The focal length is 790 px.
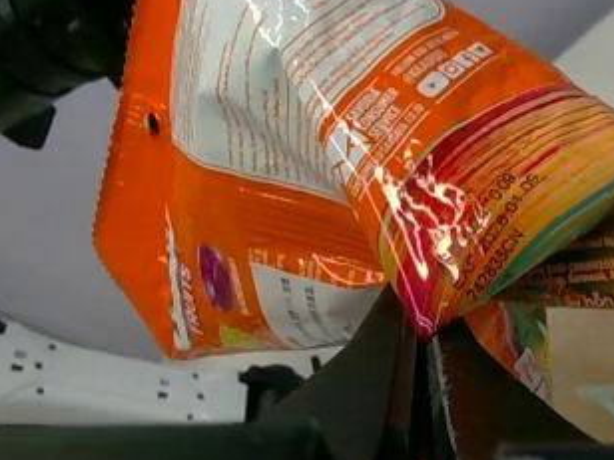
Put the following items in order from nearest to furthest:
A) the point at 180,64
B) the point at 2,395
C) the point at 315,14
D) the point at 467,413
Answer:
the point at 467,413
the point at 315,14
the point at 180,64
the point at 2,395

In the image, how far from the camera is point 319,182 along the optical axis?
13.8 cm

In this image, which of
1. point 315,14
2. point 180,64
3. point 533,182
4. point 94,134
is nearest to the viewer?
point 533,182

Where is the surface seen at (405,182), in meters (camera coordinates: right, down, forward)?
(0.015, -0.007, 0.118)

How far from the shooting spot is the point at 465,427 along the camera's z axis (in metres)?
0.078

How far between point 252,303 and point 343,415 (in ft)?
0.269

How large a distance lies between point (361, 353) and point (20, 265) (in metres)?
0.853

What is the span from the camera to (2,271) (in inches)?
35.38

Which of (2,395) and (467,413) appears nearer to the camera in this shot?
(467,413)

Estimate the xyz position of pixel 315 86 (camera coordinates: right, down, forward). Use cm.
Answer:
(0.2, -2.4, 13.0)

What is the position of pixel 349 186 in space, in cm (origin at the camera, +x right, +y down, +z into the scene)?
(0.7, -0.7, 12.3)

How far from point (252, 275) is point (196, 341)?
0.032m

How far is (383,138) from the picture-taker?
0.400ft

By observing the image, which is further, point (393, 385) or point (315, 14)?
point (315, 14)

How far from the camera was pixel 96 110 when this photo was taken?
78.7 centimetres

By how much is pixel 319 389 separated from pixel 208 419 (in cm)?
54.6

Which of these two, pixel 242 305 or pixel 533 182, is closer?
pixel 533 182

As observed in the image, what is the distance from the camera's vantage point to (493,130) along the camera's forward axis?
0.391 ft

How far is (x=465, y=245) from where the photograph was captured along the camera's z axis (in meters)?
0.111

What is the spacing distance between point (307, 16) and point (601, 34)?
0.719 meters

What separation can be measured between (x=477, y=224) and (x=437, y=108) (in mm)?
21

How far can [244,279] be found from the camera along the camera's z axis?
0.537ft

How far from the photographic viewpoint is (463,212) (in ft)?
0.372
